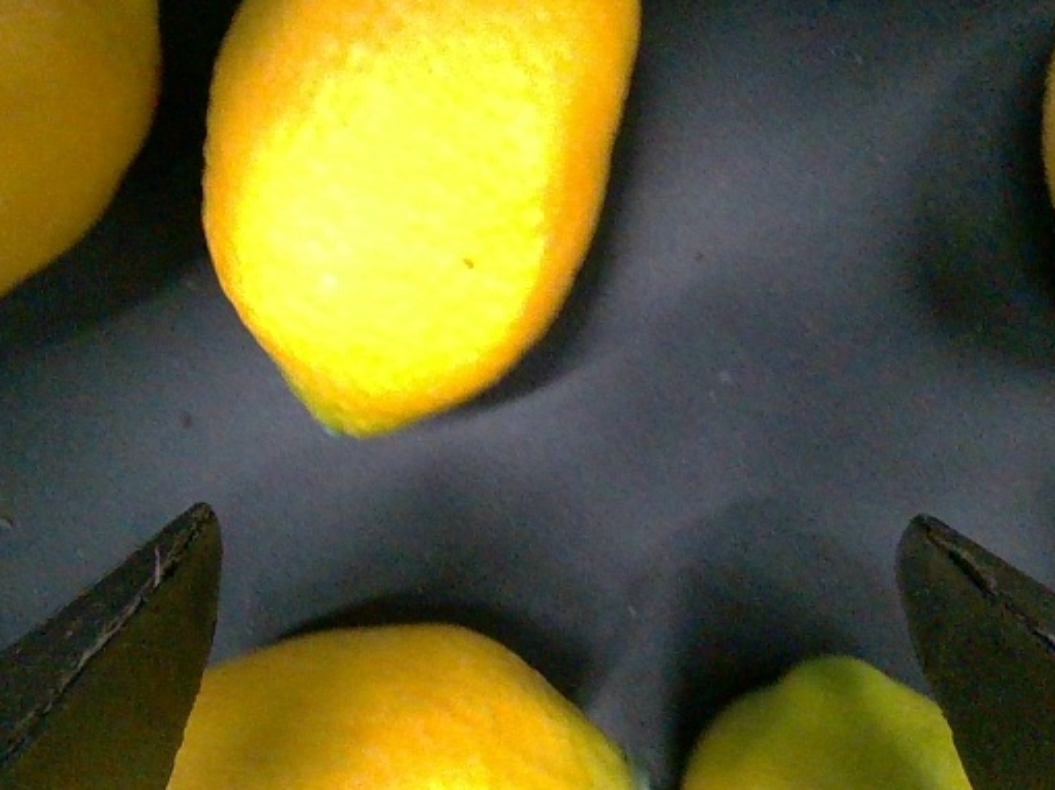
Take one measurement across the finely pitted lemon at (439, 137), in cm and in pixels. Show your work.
Real size: about 5.2 cm
Edges: (212, 86), (608, 176)
Size in pixels = sqrt((608 - 212)^2 + (176 - 86)^2) = 406 px
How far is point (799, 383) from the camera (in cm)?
14.0
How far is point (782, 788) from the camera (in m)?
0.109
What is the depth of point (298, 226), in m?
0.098
